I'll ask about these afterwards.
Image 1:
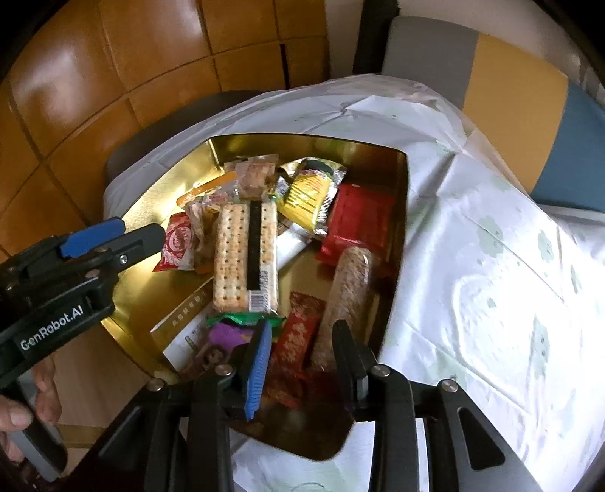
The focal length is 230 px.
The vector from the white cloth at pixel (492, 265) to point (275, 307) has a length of 23 centimetres.
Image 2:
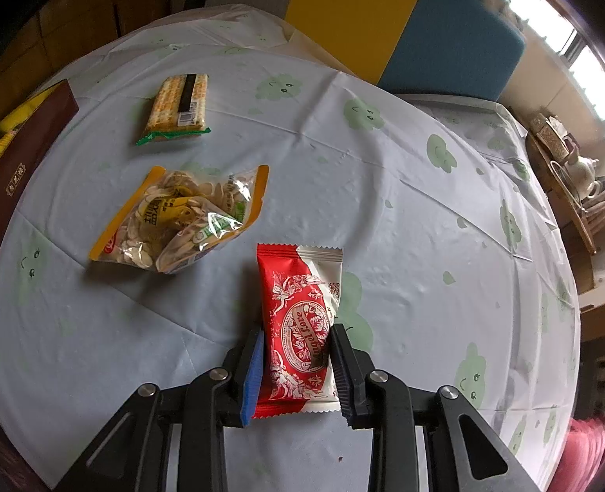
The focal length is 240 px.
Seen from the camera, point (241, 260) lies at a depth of 13 centimetres.
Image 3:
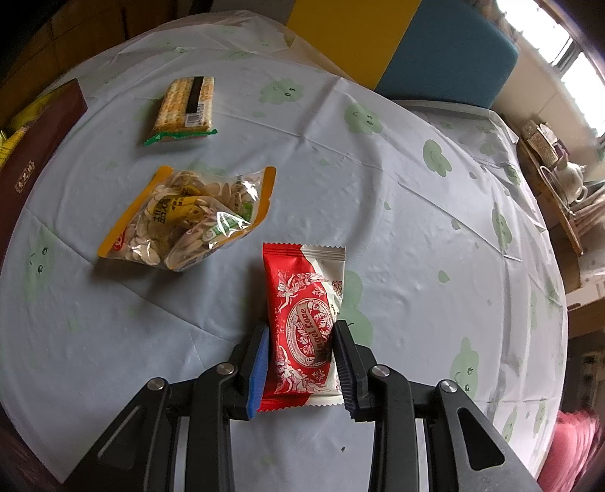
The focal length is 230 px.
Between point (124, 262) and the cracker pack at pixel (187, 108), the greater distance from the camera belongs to the cracker pack at pixel (187, 108).
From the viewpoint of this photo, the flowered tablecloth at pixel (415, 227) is 17 centimetres away.
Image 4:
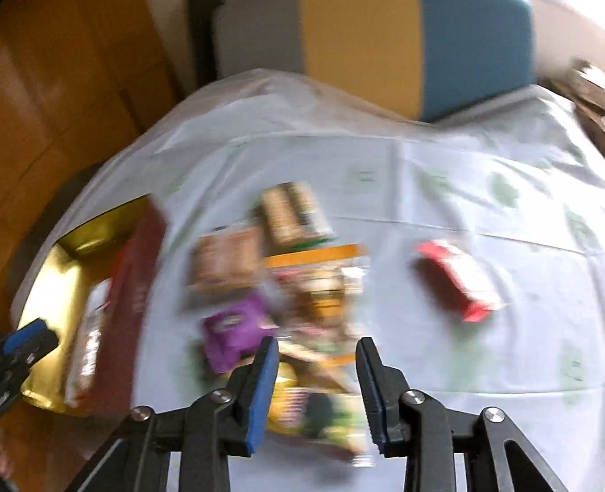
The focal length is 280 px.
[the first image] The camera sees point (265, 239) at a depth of 17 centimetres.
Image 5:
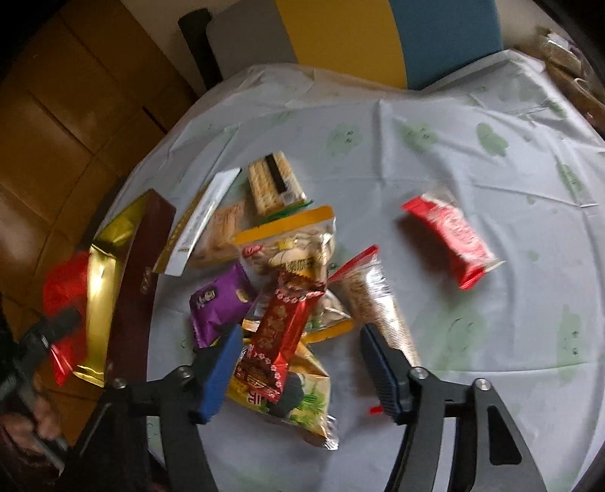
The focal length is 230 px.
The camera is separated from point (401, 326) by 13 centimetres.
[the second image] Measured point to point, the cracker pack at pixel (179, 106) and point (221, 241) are 14 centimetres apart.
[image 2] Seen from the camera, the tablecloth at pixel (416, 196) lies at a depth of 19 centimetres.
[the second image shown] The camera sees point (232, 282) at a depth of 13 centimetres.
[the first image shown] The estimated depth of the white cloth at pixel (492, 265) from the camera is 19 centimetres.
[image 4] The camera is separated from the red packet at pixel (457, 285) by 21 centimetres.
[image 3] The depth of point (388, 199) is 18 centimetres.
